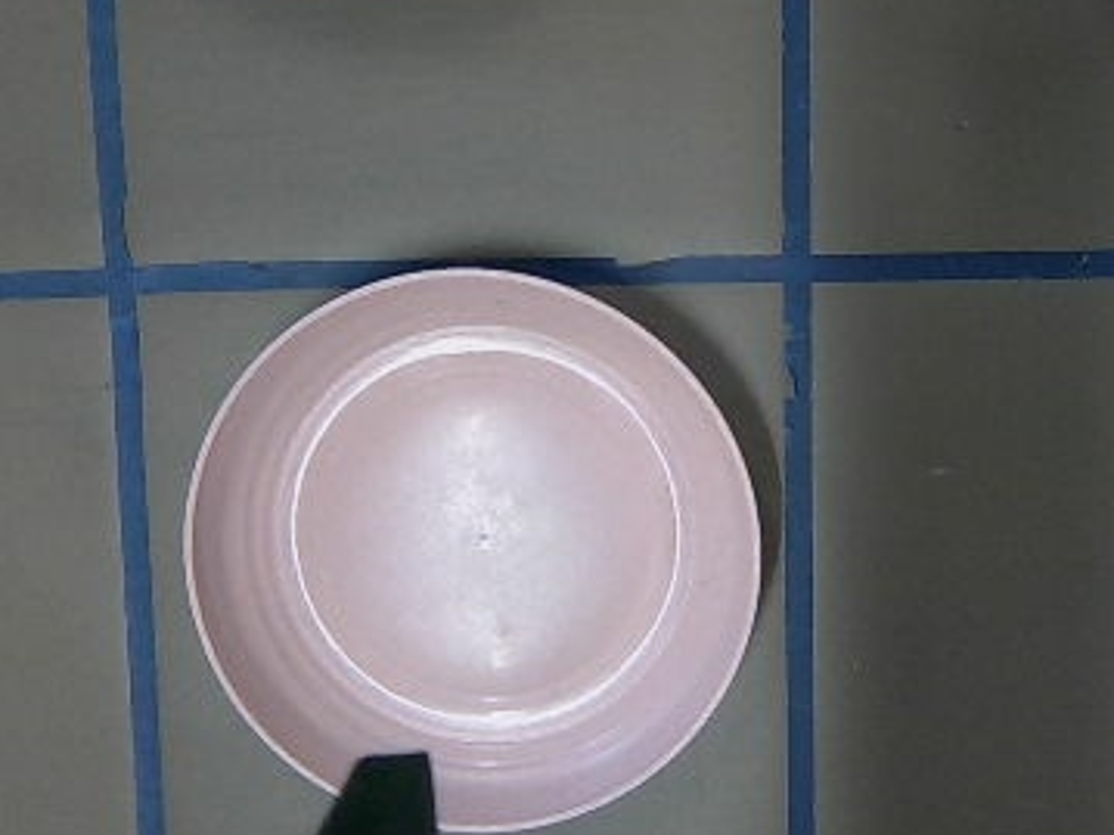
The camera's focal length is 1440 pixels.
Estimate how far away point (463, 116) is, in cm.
50.9
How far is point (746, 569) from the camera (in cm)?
51.5
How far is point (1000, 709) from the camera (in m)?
0.530
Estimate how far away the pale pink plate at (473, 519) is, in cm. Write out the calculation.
Actual span ≈ 20.5 cm
Edges: (202, 456), (747, 638)
Span in pixels = √((747 - 202)² + (638 - 456)²) = 575 px
Distance from the camera = focal length · actual span / span in pixels = 1440 · 20.5 / 575 = 51.3 cm
